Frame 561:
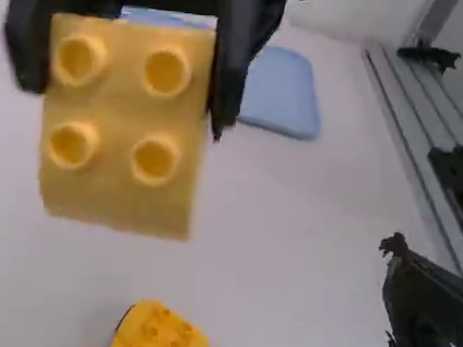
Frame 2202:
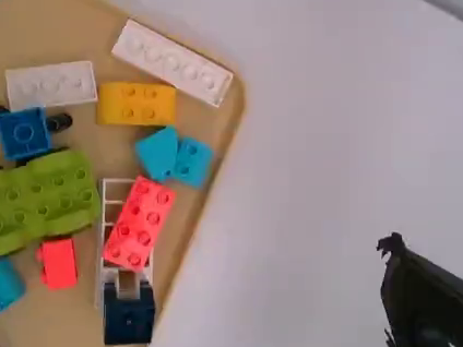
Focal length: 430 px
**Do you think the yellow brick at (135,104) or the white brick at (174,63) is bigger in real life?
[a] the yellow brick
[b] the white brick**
[b] the white brick

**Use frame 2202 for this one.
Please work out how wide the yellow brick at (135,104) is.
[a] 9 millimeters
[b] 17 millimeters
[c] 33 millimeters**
[c] 33 millimeters

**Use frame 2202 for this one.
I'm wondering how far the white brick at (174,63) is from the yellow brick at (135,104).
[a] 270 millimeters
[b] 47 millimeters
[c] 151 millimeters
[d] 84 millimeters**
[b] 47 millimeters

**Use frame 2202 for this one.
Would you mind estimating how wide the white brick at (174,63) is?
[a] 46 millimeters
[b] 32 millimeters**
[b] 32 millimeters

